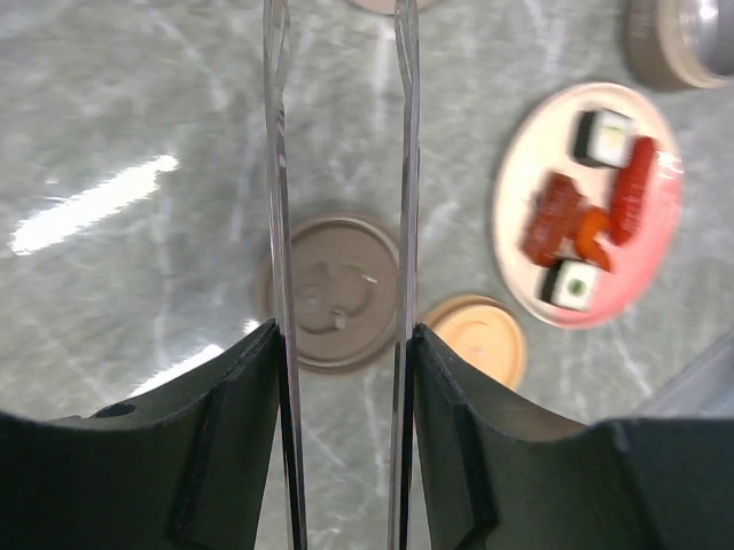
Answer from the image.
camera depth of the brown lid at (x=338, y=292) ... 12.8 in
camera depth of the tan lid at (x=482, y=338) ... 14.6 in
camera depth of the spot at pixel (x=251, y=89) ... 11.1 in
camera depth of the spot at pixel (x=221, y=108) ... 10.9 in
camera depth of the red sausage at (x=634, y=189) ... 14.8 in
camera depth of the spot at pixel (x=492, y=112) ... 13.7 in
